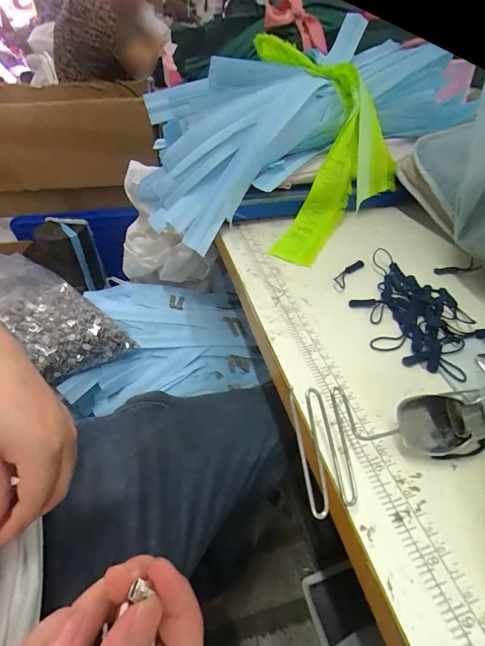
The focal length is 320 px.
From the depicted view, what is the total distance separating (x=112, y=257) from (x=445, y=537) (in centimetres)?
109.4

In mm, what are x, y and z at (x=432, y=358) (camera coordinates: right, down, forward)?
(160, 30, 271)

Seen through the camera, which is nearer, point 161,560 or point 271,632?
point 161,560

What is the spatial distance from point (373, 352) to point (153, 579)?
223 millimetres

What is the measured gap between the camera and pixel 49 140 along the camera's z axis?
817 millimetres

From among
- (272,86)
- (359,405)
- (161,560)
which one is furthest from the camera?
(272,86)

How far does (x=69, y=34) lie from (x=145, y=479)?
1419mm

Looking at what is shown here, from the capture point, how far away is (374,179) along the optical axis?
0.43 meters

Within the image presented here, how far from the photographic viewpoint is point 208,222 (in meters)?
0.39

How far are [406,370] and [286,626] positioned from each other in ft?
2.41

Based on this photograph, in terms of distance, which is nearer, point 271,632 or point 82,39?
point 271,632

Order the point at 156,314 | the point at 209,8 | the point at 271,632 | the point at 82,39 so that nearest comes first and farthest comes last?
the point at 156,314 < the point at 271,632 < the point at 209,8 < the point at 82,39

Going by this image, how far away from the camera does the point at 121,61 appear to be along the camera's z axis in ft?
4.14

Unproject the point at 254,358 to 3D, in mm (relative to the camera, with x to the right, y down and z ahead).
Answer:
(22, 66, 603)

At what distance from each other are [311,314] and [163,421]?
246mm

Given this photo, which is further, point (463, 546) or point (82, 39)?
point (82, 39)

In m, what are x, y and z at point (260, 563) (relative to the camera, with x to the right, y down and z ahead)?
(0.042, 0.560, 0.747)

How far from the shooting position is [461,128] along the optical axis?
0.42 m

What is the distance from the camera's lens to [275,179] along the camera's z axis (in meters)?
0.41

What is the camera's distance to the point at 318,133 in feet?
1.44

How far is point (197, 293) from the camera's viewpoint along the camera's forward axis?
64.5 cm

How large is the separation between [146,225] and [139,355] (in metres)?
0.24

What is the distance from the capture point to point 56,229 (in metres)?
0.85
